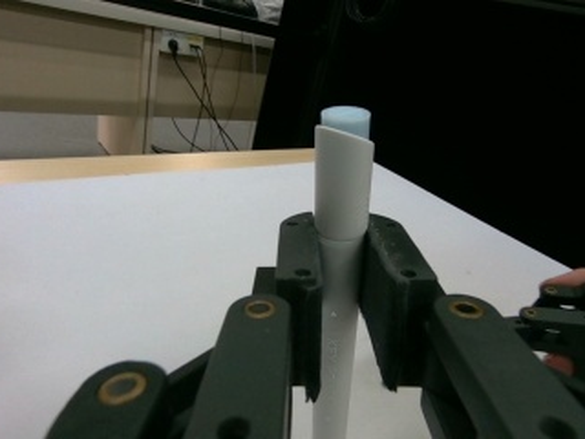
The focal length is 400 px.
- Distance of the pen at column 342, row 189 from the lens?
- About 0.093 m from the camera.
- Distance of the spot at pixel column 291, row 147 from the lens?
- About 1.548 m from the camera.
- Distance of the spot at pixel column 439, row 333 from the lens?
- About 0.068 m from the camera.
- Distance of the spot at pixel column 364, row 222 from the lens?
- About 0.101 m from the camera.
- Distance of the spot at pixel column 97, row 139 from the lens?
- About 2.109 m from the camera.
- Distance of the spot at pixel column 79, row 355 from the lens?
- About 0.225 m from the camera.
